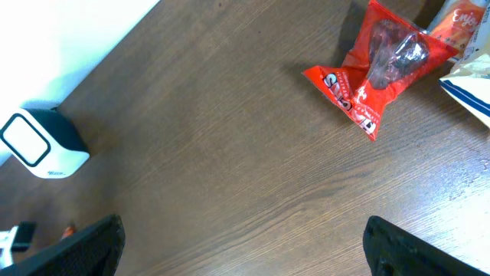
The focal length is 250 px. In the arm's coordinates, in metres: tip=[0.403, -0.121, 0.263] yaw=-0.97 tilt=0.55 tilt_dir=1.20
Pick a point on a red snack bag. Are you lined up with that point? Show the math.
Red snack bag: pixel (395, 54)
Going straight down, the gripper lands at: (306, 166)
Offset right in the picture ~ 0.103 m
Offset up in the picture ~ 0.136 m
Picture right, in the arm's axes = (cos(yaw), sin(yaw)) = (cos(-0.97), sin(-0.97)) = (0.565, -0.825)
Picture up, in the arm's axes = (-sin(yaw), cos(yaw)) = (0.825, 0.565)
Move = offset right * picture right + offset up * picture up = 0.103 * (0.565, -0.825) + 0.136 * (0.825, 0.565) = (0.170, -0.008) m
New position = tip + move = (0.403, -0.121) + (0.170, -0.008) = (0.573, -0.129) m
Length of the move = sqrt(0.170**2 + (-0.008)**2) = 0.170 m
Lined up (within 0.02 m)? 0.170 >= 0.02, so no
